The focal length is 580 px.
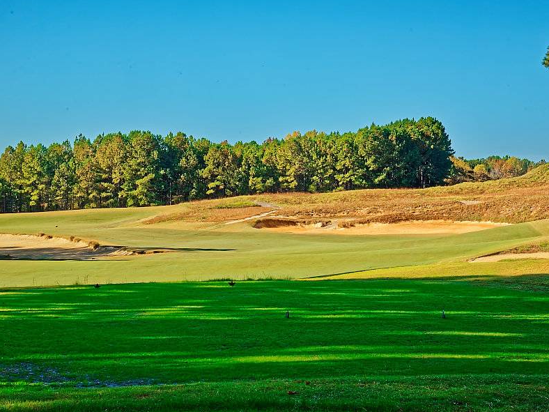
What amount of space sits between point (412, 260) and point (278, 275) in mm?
8411

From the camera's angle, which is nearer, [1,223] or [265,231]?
[265,231]

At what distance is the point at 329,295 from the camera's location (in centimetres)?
1941

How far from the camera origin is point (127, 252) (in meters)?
43.9

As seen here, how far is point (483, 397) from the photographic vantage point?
8020mm

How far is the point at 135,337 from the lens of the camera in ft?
42.5

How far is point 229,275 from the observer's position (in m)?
28.9

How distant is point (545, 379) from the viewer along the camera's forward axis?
9188mm

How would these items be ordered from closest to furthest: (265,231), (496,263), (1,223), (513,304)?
(513,304)
(496,263)
(265,231)
(1,223)

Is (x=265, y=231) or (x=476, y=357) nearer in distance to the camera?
(x=476, y=357)

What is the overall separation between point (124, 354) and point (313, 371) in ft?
12.7

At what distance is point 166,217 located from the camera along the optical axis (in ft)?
232

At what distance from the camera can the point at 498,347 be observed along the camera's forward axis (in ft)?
38.9

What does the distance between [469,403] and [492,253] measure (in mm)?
24478

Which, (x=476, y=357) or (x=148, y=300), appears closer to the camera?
(x=476, y=357)

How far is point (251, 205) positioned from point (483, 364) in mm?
65659

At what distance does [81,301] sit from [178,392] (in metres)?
10.7

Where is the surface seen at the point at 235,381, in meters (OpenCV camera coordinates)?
(-0.64, 2.92, 9.64)

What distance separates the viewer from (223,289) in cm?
2098

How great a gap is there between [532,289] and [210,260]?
19.2 meters

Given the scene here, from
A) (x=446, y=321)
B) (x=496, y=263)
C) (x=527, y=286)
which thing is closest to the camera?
(x=446, y=321)

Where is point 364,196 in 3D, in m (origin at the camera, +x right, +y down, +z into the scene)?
(11.16, -1.21, 71.89)

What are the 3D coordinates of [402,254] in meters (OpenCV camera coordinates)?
(7.52, 2.87, 33.87)
